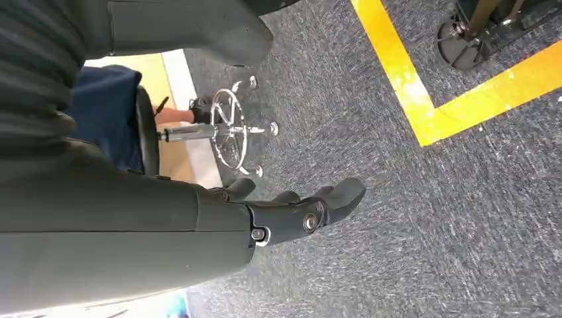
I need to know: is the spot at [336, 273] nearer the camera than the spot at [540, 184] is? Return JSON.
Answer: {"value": false}
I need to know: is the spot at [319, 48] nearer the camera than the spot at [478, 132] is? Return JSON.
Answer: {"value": false}
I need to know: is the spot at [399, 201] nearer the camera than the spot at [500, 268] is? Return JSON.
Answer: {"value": false}
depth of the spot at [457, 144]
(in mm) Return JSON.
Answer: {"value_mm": 525}
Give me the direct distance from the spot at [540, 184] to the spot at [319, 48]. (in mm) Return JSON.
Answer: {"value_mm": 561}
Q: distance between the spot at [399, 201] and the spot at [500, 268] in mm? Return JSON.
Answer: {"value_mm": 210}
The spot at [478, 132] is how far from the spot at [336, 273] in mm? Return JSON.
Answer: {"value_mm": 550}
